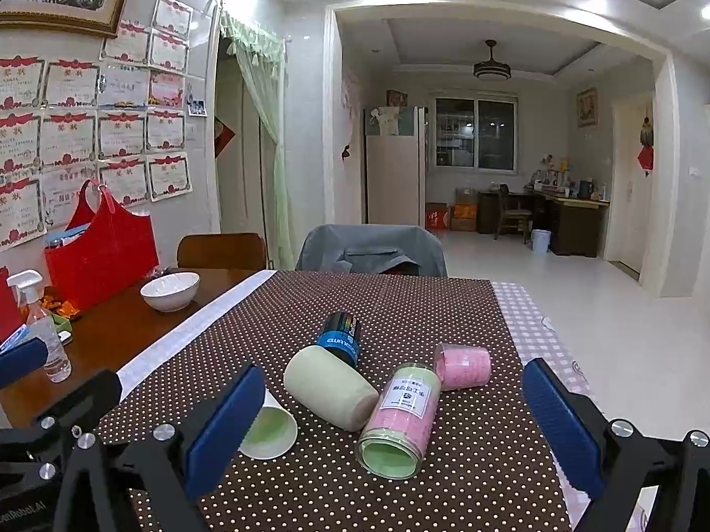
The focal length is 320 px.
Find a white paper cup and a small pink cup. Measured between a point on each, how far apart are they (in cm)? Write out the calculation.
White paper cup: pixel (272, 434), depth ≈ 32.1 cm
Small pink cup: pixel (462, 366), depth ≈ 40.1 cm
Difference across the image ≈ 23.9 cm
Depth difference = 40.1 - 32.1 = 8.0 cm
Distance = √(difference across the image² + depth difference²) = √(23.9² + 8.0²) = 25.2 cm
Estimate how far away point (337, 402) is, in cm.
33.7
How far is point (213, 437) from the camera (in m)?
0.07
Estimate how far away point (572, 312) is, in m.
2.21
